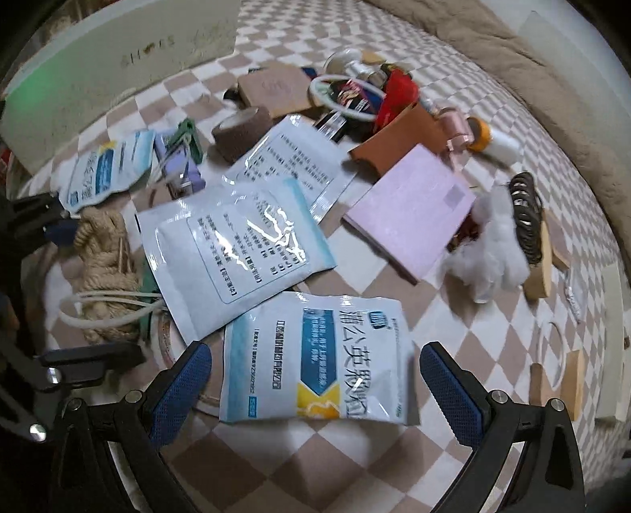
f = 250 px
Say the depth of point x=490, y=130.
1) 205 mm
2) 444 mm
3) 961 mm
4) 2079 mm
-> 1
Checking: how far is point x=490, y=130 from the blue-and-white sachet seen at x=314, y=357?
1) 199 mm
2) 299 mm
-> 2
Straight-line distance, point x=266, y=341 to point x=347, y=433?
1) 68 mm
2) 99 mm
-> 1
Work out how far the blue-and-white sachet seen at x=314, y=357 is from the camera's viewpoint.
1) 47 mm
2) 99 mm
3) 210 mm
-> 2
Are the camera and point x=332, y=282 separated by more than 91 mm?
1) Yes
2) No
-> 1
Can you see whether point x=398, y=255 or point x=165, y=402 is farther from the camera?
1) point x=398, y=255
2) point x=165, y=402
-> 1
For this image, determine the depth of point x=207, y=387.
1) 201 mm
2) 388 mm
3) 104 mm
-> 3
